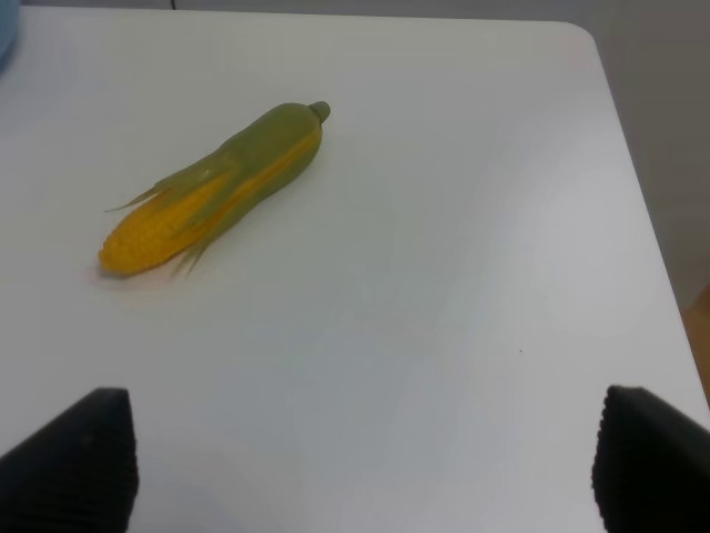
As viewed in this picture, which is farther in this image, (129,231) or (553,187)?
(553,187)

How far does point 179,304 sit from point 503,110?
310mm

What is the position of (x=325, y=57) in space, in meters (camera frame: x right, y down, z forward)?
(-0.028, -0.185, 0.599)

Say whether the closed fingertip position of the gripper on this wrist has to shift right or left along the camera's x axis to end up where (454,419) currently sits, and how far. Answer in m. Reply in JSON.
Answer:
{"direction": "right", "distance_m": 0.054}

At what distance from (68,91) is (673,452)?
1.852ft

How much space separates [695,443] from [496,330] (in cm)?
34.3

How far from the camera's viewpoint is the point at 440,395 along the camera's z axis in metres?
0.405

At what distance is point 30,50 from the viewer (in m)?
0.587

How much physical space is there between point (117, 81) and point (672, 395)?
479mm

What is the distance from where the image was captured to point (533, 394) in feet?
1.339

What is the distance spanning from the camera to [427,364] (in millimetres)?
417

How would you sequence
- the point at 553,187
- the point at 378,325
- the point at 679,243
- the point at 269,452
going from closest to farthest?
the point at 269,452 → the point at 378,325 → the point at 553,187 → the point at 679,243

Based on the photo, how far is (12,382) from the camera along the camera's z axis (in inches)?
15.71

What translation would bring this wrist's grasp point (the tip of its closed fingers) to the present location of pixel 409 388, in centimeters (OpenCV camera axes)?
(2.9, 4.3, 28.7)

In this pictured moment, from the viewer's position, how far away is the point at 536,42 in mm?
623

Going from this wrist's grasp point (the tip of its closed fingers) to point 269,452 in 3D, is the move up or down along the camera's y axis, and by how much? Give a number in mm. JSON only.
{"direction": "down", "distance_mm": 74}

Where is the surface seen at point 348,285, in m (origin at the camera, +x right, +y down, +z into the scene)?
(-0.006, 0.012, 0.451)

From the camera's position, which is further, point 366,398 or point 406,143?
point 406,143

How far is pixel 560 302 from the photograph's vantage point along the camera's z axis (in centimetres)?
45.0

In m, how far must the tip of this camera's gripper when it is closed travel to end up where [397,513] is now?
0.264

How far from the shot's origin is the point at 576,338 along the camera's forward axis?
43.4cm

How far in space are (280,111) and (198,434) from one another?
0.760 feet

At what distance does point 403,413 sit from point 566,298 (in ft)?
0.462

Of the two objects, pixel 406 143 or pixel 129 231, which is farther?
pixel 406 143

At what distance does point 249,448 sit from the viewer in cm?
38.2

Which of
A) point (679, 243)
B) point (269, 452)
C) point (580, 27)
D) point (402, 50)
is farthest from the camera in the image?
point (679, 243)

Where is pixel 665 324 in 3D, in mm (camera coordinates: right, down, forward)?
(199, 37, 442)
